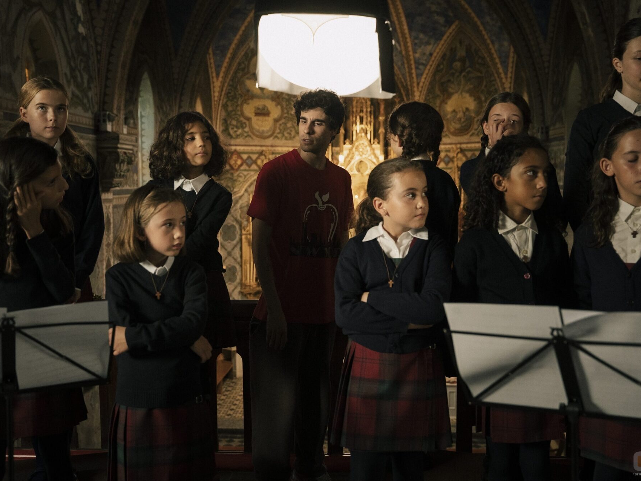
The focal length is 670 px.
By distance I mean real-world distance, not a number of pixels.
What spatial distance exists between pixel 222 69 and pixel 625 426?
520 inches

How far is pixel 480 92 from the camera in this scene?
47.7 feet

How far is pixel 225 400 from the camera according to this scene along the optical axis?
1317 centimetres

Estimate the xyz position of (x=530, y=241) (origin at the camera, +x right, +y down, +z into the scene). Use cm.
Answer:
(82, 0, 263)

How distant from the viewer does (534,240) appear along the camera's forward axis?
8.63 ft

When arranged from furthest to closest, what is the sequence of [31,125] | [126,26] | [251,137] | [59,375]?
1. [251,137]
2. [126,26]
3. [31,125]
4. [59,375]

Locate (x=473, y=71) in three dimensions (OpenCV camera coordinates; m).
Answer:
(3.30, -3.64, 14.50)

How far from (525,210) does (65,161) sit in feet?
7.01

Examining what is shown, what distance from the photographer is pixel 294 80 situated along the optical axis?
268 centimetres

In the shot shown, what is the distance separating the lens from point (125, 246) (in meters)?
2.53

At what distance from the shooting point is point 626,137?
2525mm

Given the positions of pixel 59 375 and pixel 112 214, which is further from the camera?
pixel 112 214

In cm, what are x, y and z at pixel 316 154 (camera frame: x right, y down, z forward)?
(-2, -39, 302)

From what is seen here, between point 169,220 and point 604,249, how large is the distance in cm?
164

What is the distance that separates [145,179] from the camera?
11.5m

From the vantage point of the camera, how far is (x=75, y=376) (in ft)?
7.15

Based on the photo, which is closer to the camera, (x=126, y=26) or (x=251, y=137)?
(x=126, y=26)

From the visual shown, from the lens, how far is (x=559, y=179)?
456 inches

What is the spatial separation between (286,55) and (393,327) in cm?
115

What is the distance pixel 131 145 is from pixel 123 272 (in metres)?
7.50

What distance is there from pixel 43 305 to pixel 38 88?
1162mm

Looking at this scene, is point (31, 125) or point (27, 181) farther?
point (31, 125)

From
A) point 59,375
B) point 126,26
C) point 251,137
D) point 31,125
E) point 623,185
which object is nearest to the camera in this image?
point 59,375
